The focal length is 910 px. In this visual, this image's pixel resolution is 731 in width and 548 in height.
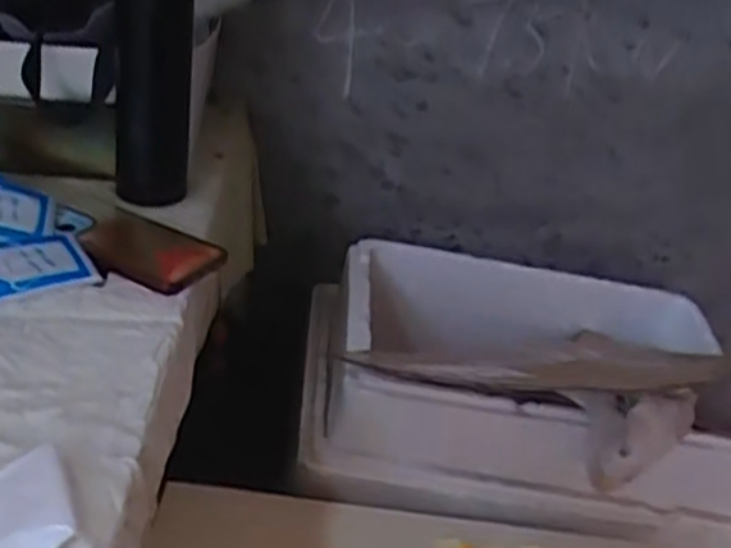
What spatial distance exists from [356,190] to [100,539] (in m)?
0.635

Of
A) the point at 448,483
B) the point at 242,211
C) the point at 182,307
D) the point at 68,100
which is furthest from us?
the point at 242,211

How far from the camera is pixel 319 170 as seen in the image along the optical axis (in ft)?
3.349

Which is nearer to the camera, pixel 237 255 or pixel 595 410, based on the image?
pixel 595 410

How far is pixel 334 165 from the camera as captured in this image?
3.362 feet

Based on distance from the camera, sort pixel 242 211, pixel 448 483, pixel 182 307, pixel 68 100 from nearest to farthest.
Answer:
pixel 182 307, pixel 68 100, pixel 448 483, pixel 242 211

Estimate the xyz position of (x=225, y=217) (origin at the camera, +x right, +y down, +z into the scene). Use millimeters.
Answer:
(-155, -63, 1005)

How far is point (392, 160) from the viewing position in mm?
1014

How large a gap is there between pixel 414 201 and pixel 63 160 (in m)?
0.427

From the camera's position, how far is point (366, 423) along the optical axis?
848 millimetres

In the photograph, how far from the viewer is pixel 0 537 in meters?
0.450

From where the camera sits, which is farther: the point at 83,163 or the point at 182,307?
the point at 83,163

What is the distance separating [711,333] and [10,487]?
2.912ft

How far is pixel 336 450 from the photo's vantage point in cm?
85.5

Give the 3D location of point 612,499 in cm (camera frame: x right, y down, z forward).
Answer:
(23.6, 21.6, 87.7)

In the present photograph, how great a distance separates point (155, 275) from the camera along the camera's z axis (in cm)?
68.8

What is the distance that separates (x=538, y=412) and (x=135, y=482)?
1.455ft

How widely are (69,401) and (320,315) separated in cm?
50.0

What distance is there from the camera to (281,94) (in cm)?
97.5

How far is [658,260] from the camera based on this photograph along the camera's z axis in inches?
42.73

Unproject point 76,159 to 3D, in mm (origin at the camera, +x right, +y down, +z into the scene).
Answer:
(-255, -101, 795)

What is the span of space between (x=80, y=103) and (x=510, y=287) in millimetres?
514

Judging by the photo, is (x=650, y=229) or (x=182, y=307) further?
(x=650, y=229)
